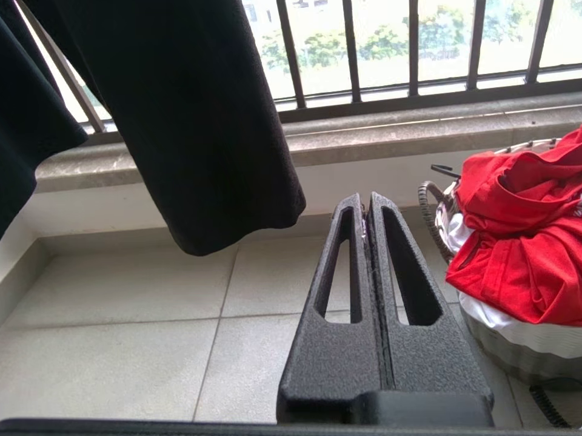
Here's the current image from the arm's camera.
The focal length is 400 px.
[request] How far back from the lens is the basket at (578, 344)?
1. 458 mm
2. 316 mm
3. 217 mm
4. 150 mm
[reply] 1
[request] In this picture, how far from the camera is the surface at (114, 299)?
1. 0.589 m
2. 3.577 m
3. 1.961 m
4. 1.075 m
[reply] 4
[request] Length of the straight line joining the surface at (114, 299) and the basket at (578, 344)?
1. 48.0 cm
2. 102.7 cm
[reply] 2
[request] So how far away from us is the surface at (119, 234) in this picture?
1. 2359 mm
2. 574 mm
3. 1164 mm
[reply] 3
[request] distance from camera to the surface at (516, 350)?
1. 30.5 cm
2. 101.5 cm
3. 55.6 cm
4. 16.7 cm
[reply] 3
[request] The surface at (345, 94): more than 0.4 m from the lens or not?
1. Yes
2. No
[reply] 1
